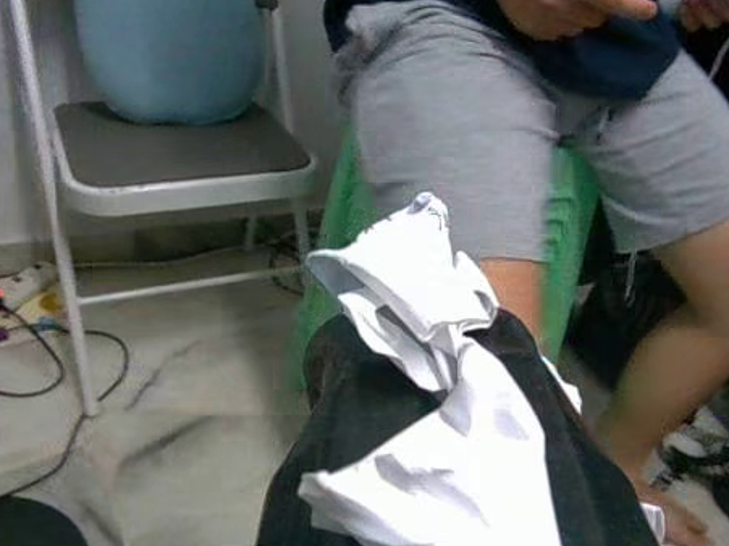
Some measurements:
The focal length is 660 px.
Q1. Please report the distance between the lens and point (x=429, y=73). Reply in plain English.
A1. Approximately 59.8 centimetres.

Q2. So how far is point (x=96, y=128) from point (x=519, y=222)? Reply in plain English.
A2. Roughly 74.8 centimetres in a straight line.

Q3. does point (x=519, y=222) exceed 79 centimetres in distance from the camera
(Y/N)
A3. N

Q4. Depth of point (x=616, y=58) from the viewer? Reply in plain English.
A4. Maybe 65.5 centimetres.

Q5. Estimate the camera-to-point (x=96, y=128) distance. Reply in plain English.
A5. Around 104.1 centimetres.

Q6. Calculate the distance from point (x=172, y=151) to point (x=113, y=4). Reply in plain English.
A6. Looks like 23.2 centimetres.

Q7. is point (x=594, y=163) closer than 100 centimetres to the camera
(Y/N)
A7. Y

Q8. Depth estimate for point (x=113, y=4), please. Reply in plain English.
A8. Depth: 100.7 centimetres.

